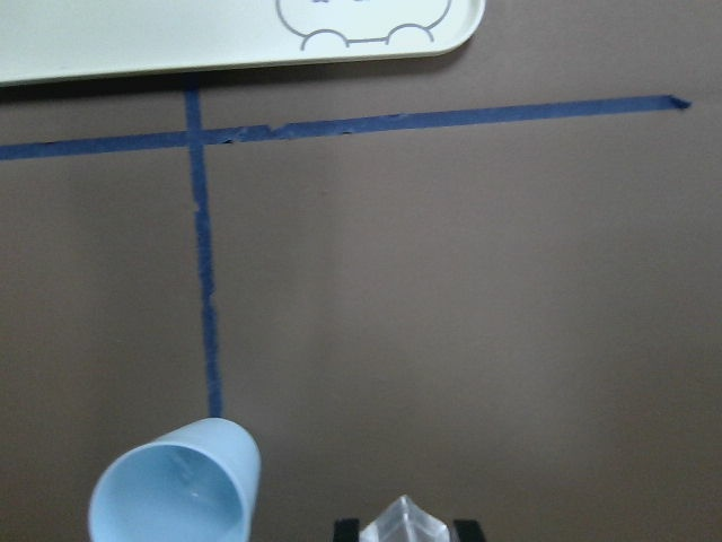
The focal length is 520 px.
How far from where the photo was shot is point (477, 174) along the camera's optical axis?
335mm

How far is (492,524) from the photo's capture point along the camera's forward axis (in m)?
0.33

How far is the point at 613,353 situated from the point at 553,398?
4.8 centimetres

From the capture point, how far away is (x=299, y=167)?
33.5 cm

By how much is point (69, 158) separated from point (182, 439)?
0.20 meters

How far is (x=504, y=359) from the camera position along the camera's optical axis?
334mm

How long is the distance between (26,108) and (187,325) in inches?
6.88

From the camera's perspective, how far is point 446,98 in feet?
1.10

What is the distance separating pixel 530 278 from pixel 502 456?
0.12m

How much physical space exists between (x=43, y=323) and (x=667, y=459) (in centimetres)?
40.9

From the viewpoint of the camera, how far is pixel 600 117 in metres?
0.34

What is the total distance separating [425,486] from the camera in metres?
0.33

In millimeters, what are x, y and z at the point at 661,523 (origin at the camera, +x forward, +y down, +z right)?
(332, 163, 192)

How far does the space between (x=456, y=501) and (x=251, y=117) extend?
27.9cm

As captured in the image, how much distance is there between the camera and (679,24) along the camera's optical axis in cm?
33.7

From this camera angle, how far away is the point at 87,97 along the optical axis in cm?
33.6

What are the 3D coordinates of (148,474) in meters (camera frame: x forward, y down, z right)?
(0.294, 0.116, -0.121)

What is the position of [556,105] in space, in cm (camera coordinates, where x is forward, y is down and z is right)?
(33.6, -10.6, 12.5)
